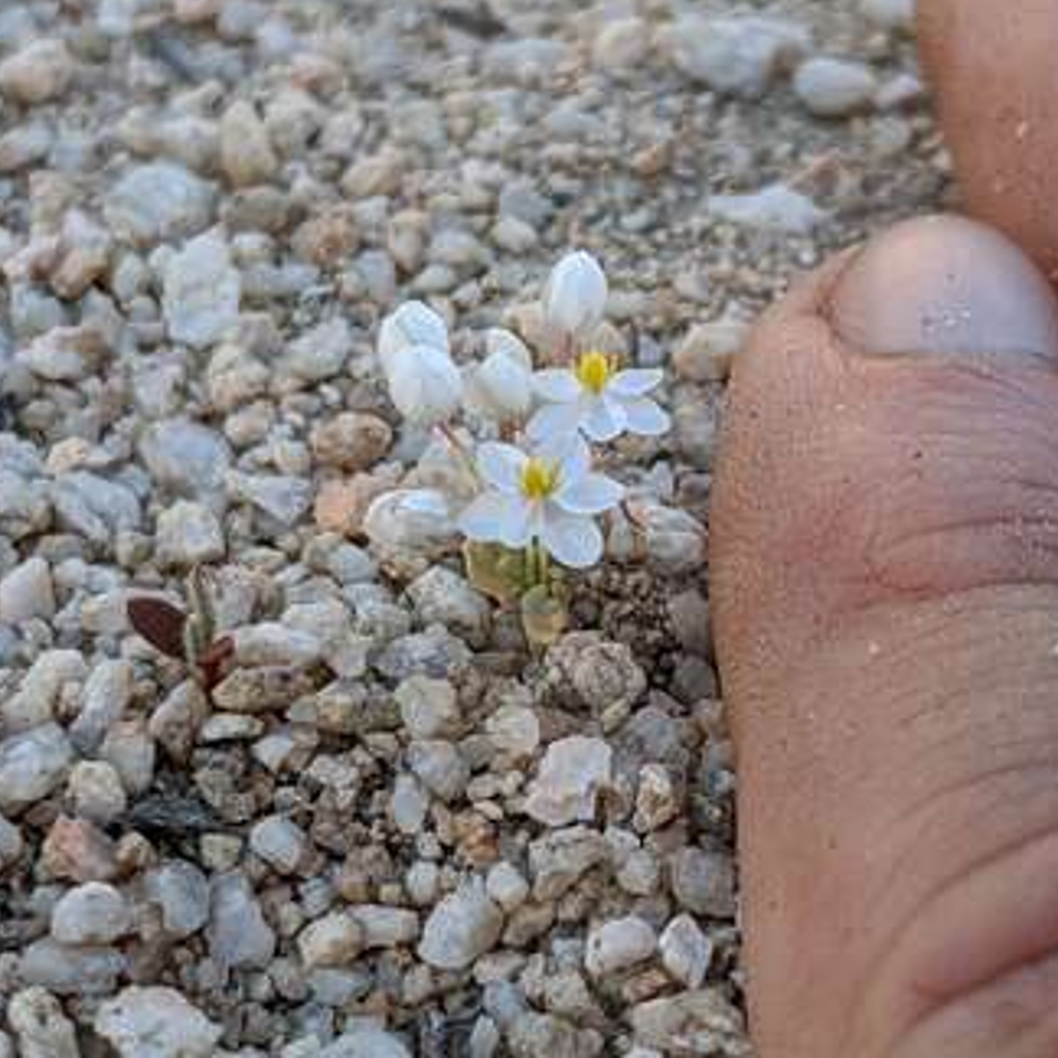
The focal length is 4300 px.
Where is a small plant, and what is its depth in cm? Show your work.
Position in the image: (527, 435)
Edge pixels: (546, 644), (553, 269)
Span in pixels = √((553 − 546)² + (644 − 269)²) = 375 px
Actual span ≈ 1.6 cm
Depth = focal length × actual span / span in pixels = 4300 × 1.6 / 375 = 18.3 cm
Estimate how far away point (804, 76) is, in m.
0.221
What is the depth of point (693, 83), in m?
0.221
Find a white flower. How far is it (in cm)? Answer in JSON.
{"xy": [540, 501], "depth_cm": 18.0}
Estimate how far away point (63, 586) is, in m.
0.190
